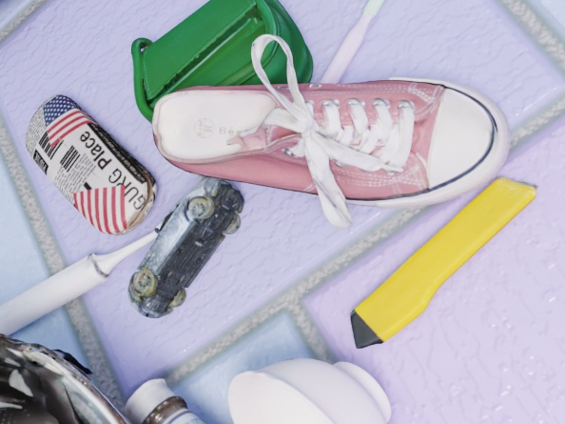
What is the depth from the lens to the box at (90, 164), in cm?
73.5
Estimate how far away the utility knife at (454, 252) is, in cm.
57.5
